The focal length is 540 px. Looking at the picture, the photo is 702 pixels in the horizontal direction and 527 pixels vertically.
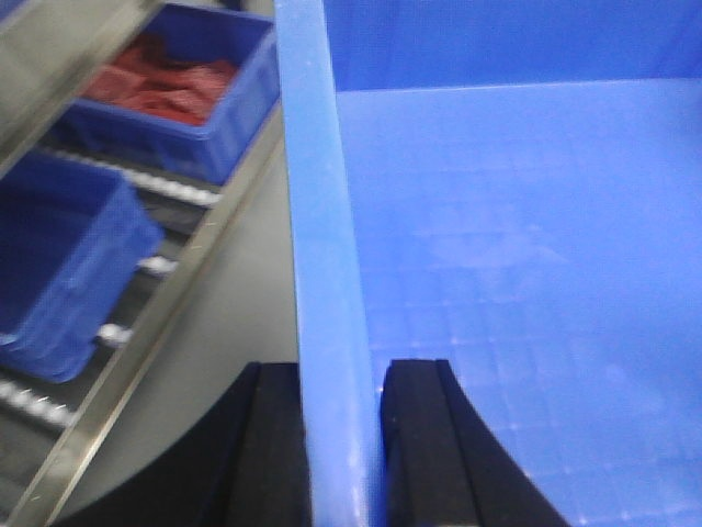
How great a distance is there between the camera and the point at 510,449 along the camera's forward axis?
10.51 inches

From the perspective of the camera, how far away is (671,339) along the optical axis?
0.284m

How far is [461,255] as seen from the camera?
0.992 feet

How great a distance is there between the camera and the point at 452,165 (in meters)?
0.328

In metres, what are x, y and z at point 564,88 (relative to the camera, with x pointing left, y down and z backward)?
(-0.146, -0.098, -0.348)

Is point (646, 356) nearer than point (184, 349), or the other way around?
point (646, 356)

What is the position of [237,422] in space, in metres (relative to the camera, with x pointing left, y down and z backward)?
(0.017, 0.030, -0.091)

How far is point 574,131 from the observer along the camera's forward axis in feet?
1.113

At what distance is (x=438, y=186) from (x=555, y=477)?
164 millimetres

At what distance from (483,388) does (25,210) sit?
4.052 feet

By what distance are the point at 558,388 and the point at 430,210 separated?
116mm

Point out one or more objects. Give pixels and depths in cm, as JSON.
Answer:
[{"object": "blue bin", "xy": [525, 219], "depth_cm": 31.4}]

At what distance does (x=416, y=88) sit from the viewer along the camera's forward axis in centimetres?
33.8

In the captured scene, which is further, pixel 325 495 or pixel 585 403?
pixel 585 403

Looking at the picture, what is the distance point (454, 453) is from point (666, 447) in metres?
0.230

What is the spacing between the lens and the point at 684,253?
30.9 centimetres

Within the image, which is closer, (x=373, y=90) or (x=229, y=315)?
(x=373, y=90)

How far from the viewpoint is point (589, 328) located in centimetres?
28.5
